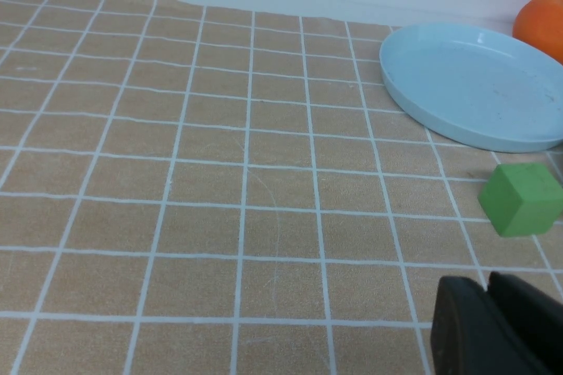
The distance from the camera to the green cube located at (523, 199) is twenty-eight centimetres.
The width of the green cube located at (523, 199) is five centimetres.
